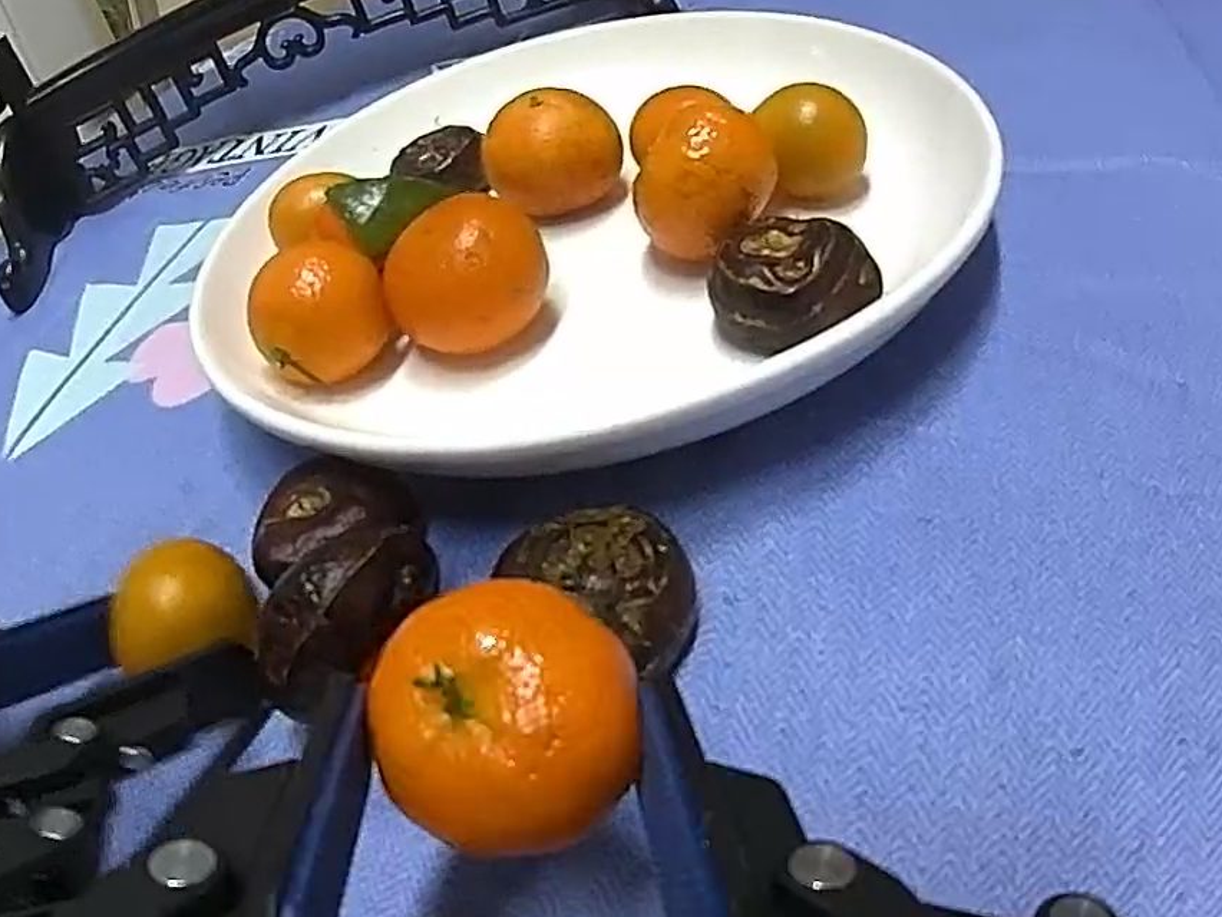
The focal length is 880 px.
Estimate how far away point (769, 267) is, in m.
0.20
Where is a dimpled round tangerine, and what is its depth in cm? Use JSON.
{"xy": [504, 716], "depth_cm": 10.8}
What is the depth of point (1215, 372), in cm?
16.5
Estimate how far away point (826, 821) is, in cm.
13.8
